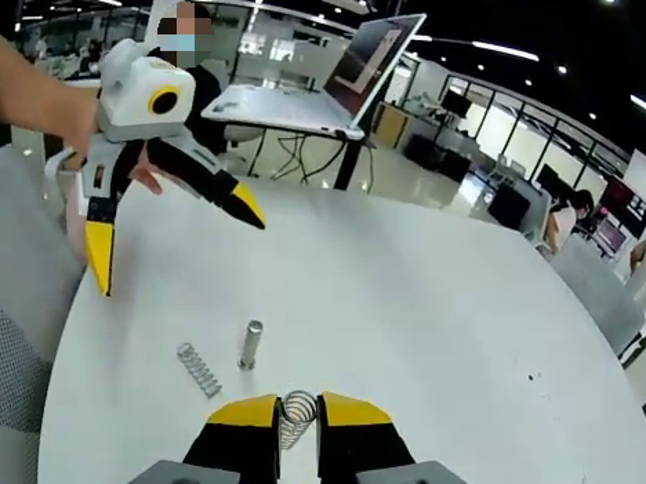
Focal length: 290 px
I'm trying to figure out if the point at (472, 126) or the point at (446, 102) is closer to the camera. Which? the point at (446, 102)
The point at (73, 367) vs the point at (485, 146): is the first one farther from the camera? no
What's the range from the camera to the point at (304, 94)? 0.66 metres
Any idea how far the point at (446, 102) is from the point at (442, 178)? 1.32 metres
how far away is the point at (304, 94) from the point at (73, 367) 0.70 metres
